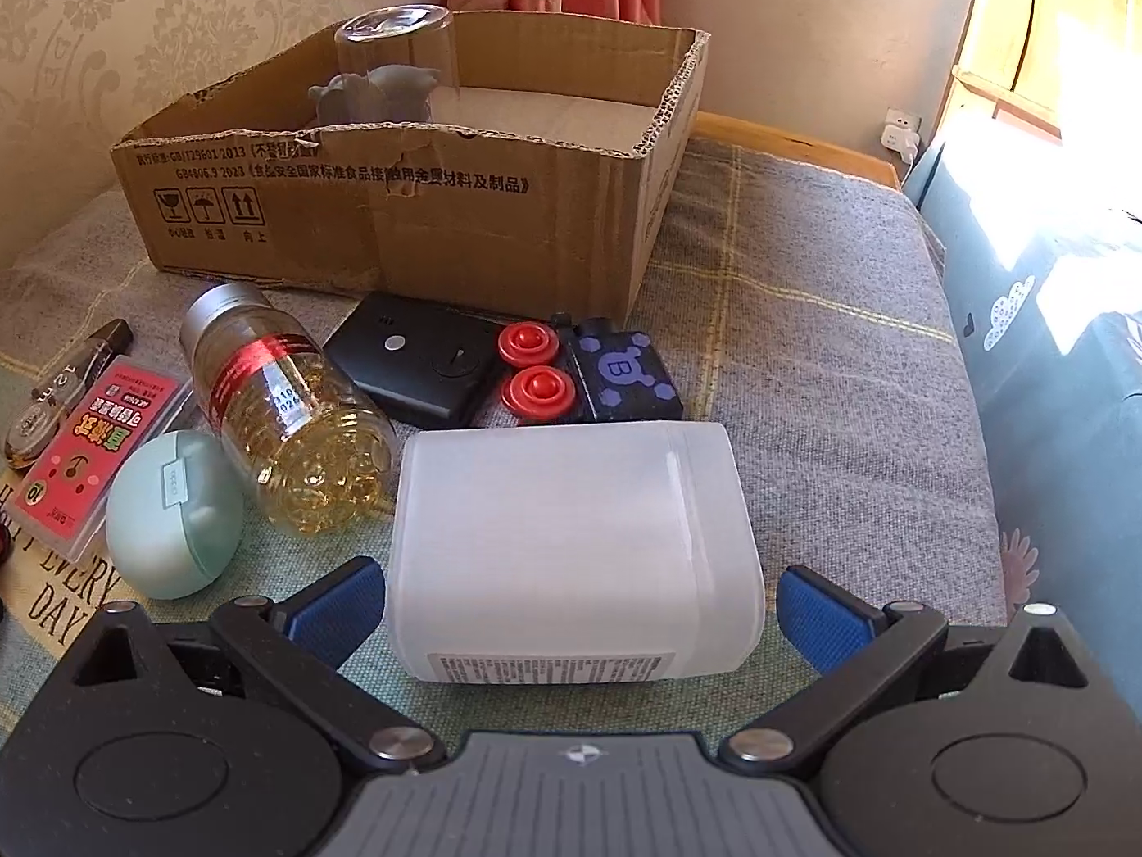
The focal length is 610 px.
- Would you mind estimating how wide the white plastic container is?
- 8.2 cm
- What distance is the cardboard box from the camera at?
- 19.7 cm
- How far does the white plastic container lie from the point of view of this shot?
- 13.0 cm
